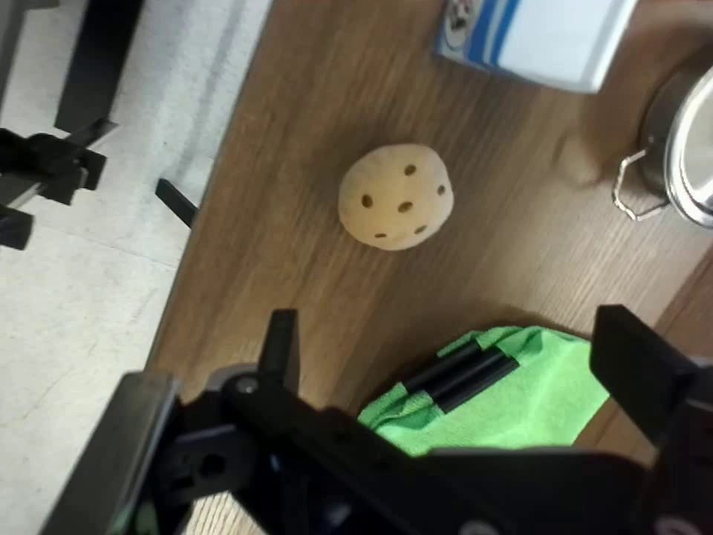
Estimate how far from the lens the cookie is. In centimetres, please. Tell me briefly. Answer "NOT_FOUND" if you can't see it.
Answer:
About 25.4 centimetres from the camera.
